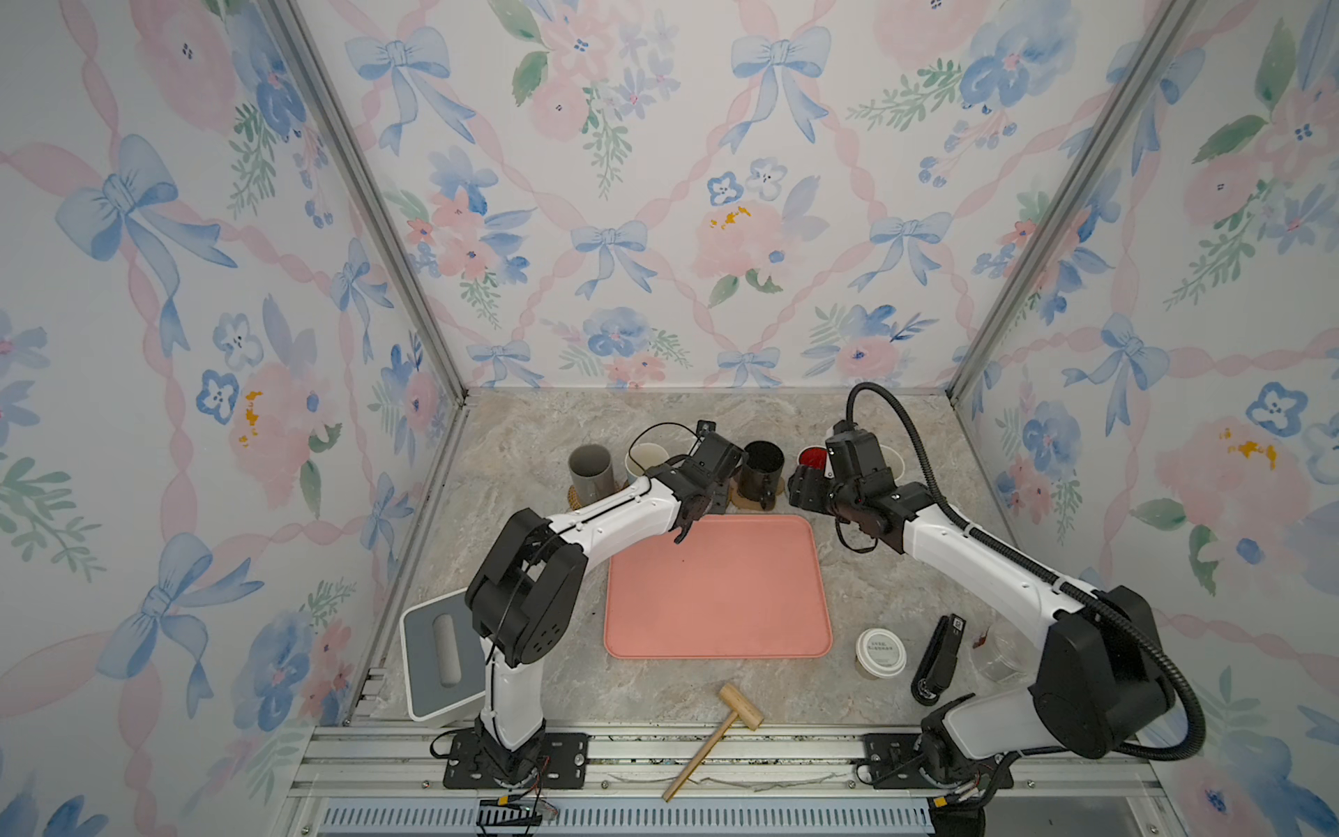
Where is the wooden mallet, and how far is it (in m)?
(746, 715), 0.780 m
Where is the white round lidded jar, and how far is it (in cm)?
(881, 653), 79.2 cm
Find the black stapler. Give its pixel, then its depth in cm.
(934, 674), 79.5 cm
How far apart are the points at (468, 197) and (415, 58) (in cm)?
20.3
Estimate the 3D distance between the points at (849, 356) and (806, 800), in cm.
87.2
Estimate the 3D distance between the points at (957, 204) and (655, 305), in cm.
58.5
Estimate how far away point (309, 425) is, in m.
0.759
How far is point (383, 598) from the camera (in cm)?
96.1
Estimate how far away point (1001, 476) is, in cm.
111.0
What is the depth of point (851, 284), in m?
1.059
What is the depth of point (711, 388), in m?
1.256
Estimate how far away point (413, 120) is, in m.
0.821
